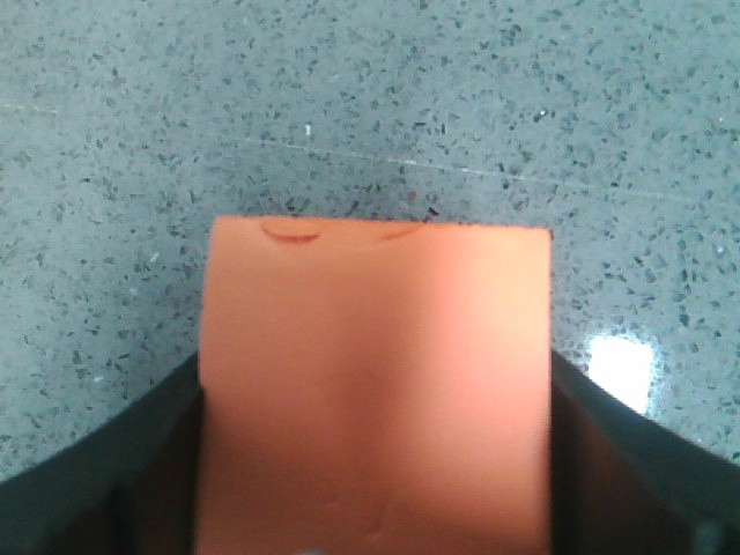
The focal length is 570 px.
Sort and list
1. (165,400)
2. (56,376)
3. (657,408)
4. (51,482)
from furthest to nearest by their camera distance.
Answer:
(56,376)
(657,408)
(165,400)
(51,482)

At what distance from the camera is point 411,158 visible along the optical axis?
162 mm

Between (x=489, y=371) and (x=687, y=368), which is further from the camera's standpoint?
(x=687, y=368)

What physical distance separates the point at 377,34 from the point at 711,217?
0.106m

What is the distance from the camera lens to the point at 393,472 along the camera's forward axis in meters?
0.090

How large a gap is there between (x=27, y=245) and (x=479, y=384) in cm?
15.0

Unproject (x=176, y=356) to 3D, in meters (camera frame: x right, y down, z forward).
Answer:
(-0.055, 0.030, 0.162)

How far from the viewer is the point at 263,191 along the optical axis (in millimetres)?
167

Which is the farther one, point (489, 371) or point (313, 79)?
point (313, 79)

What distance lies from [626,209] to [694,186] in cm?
1.8

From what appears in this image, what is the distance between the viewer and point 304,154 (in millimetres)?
167

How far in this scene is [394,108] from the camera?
166mm

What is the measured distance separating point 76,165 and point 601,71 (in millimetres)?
158

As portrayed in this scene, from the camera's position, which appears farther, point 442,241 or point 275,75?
point 275,75

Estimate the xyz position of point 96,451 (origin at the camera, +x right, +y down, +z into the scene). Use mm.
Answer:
(-36, 26, 76)

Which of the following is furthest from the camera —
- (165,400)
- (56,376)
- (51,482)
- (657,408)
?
(56,376)

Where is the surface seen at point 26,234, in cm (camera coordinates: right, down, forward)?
(-10.6, -0.5, 17.5)

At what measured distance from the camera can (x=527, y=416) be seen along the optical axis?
0.296 feet

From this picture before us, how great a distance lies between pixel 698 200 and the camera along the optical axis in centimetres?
14.9

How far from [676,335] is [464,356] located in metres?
0.081

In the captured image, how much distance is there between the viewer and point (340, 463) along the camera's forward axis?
91 millimetres

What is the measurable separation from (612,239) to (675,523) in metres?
0.099

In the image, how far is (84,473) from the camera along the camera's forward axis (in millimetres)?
70
